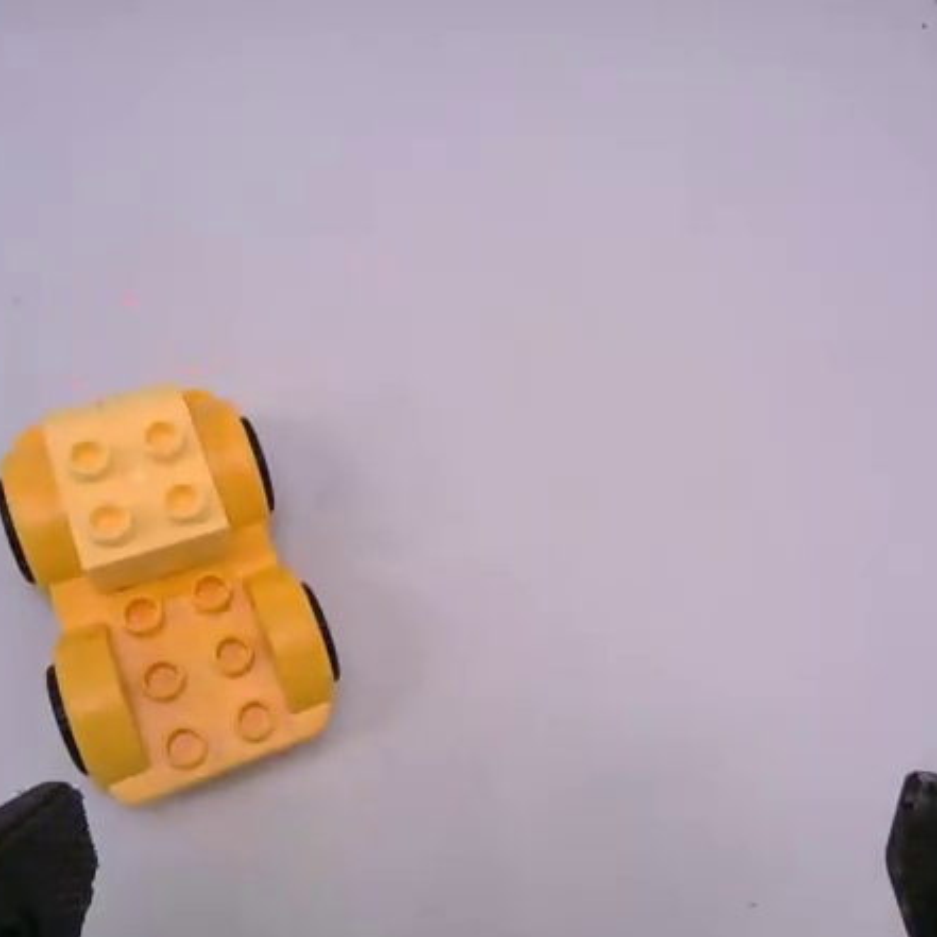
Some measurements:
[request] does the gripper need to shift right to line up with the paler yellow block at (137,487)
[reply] Nope
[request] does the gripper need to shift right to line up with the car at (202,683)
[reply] Nope
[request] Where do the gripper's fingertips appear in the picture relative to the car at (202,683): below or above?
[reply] Below
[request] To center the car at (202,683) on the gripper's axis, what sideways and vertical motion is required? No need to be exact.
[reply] 6 centimetres left, then 4 centimetres down
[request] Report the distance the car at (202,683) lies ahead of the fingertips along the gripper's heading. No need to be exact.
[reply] Approximately 8 centimetres
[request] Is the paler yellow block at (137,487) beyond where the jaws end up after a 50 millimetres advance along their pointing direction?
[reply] Yep
